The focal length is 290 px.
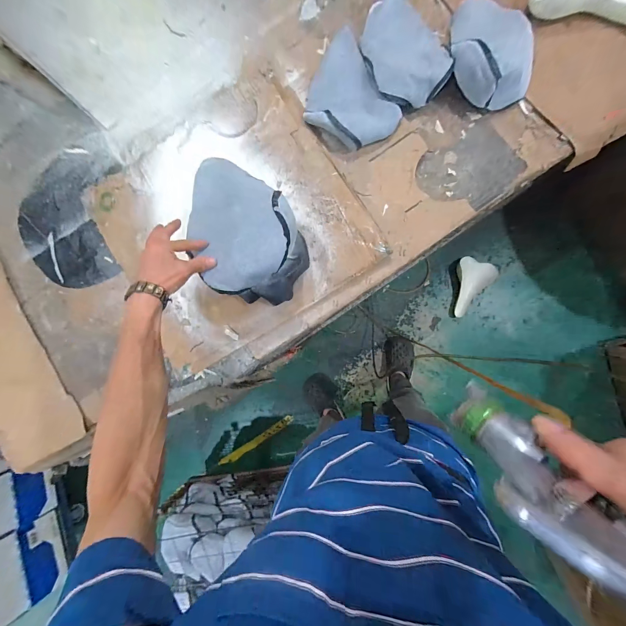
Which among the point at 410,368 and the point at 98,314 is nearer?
the point at 98,314

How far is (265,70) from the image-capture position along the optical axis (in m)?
0.699

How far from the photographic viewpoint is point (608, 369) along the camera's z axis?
1188 mm

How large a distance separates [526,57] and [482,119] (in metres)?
0.123

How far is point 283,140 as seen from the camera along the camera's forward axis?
675 millimetres

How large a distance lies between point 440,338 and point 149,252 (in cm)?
123.2

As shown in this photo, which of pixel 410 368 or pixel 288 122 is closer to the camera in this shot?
pixel 288 122

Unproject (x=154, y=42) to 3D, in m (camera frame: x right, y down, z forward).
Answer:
(-0.374, -0.641, 0.683)

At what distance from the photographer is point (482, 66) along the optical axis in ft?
1.907

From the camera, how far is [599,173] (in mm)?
1229

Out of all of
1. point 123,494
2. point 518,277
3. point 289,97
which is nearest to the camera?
point 123,494

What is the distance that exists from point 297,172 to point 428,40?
1.432ft

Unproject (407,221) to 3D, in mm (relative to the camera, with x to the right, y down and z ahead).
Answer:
(212, -206, 646)

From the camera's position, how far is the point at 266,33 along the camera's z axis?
712 millimetres

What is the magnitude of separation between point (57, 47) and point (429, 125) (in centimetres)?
83.3

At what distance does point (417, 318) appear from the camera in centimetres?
135.2

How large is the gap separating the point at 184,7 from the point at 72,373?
3.124ft

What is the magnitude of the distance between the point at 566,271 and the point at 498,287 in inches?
13.76

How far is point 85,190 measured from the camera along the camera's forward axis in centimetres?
74.6

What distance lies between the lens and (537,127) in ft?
2.169

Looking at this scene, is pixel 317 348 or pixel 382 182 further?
pixel 317 348

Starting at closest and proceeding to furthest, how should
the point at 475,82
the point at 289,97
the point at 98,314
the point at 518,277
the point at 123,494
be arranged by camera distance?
the point at 123,494
the point at 475,82
the point at 289,97
the point at 98,314
the point at 518,277

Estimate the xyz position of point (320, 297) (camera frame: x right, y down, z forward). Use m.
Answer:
(0.017, -0.036, 0.660)
